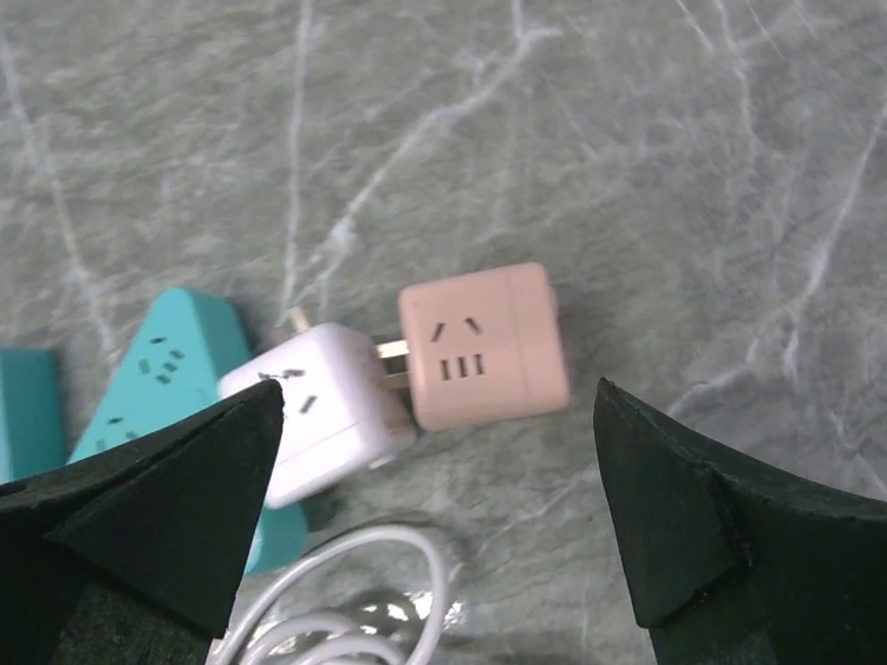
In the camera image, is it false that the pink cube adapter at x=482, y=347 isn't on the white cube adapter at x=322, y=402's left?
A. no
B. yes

A

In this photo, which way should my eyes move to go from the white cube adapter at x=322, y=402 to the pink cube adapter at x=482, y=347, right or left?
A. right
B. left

A

